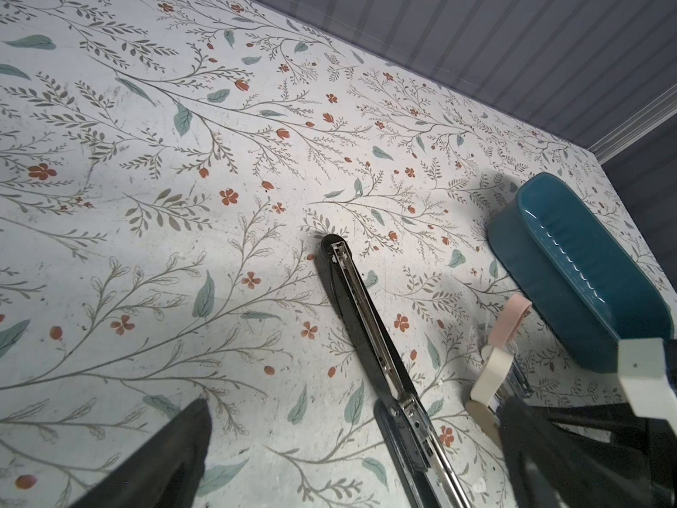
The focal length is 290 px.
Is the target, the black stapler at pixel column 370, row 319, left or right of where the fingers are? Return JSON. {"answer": "right"}
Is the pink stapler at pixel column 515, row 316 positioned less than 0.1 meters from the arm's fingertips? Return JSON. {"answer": false}
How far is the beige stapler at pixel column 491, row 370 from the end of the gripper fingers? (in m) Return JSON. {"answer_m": 0.181}
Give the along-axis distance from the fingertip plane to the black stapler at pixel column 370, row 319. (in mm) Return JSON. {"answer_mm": 132}
